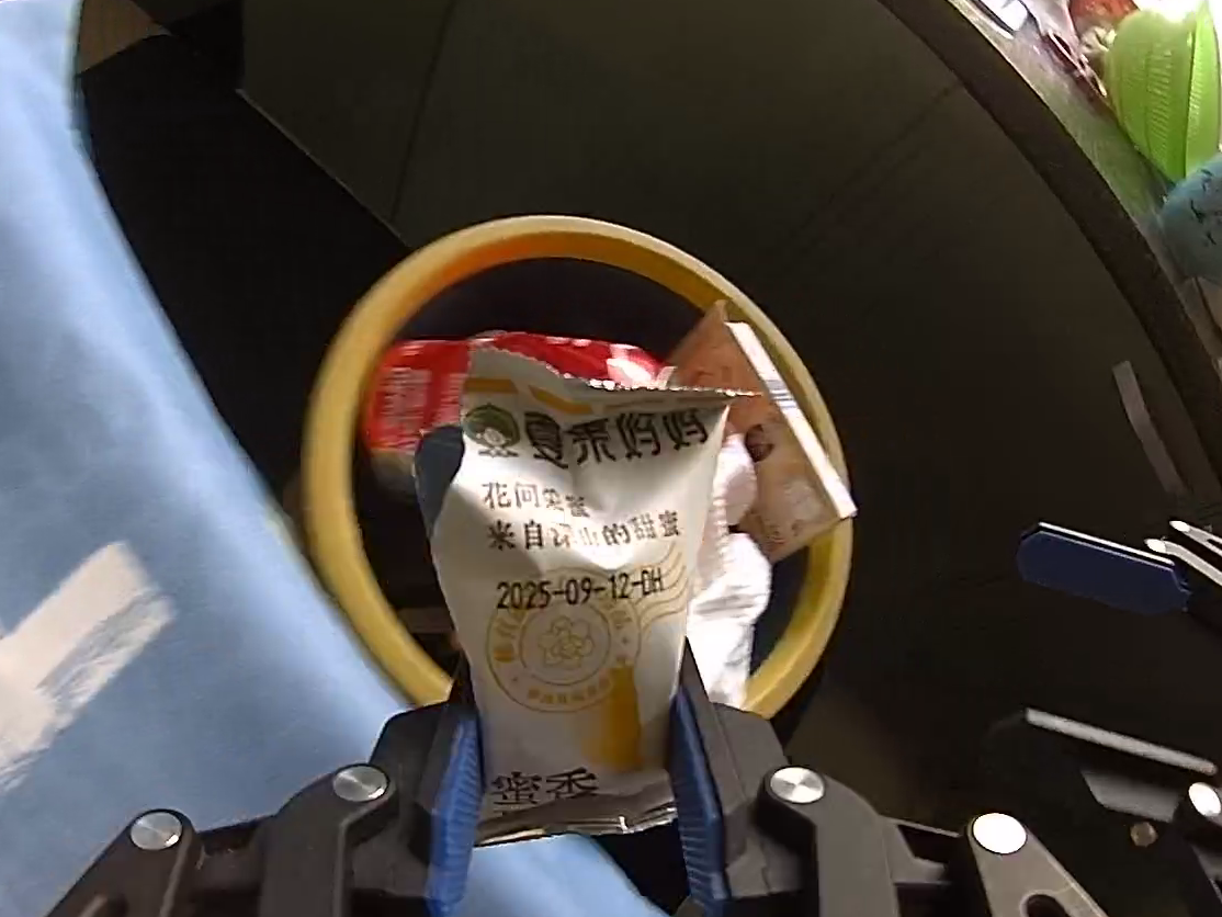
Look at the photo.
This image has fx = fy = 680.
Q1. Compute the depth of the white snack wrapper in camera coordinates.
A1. About 9.7 cm

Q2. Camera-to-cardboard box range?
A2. About 27.4 cm

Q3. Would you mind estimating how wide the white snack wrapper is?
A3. About 3.7 cm

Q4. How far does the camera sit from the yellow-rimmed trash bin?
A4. About 26.3 cm

